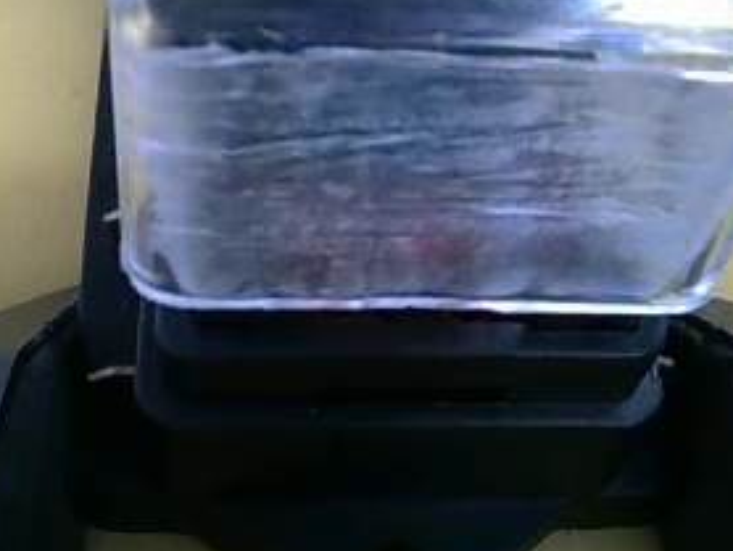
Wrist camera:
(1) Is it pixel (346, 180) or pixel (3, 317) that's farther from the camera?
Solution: pixel (3, 317)
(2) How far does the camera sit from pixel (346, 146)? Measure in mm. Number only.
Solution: 60
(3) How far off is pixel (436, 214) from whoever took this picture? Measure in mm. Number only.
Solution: 65
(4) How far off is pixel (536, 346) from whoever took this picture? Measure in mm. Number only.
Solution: 73
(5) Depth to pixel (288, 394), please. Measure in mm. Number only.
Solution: 74
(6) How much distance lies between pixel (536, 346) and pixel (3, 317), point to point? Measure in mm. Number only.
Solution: 42
